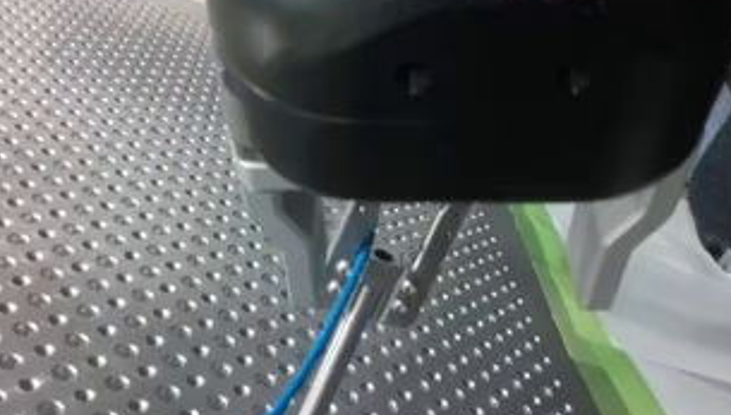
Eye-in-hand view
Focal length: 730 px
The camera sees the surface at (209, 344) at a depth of 13 inches.
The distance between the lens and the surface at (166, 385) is 12 inches.
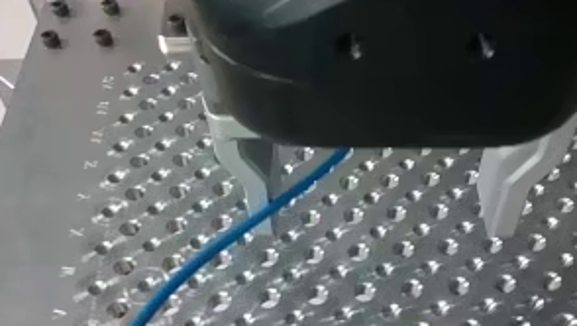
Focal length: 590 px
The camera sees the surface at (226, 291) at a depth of 10 inches.
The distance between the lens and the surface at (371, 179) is 11 inches.
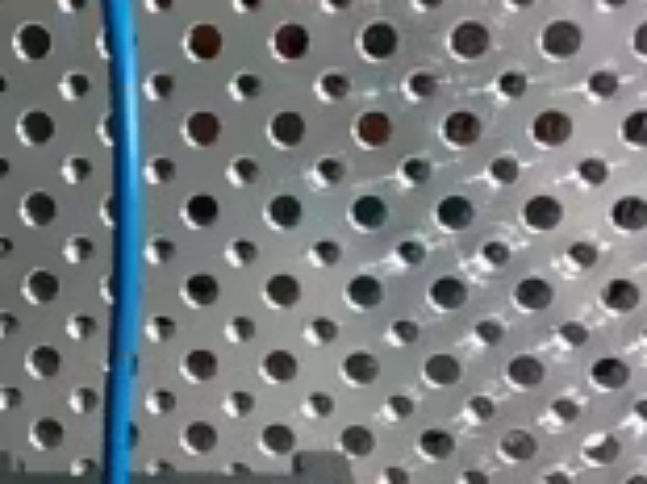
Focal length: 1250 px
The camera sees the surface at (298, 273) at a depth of 12 inches.
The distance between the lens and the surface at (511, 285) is 12 inches.
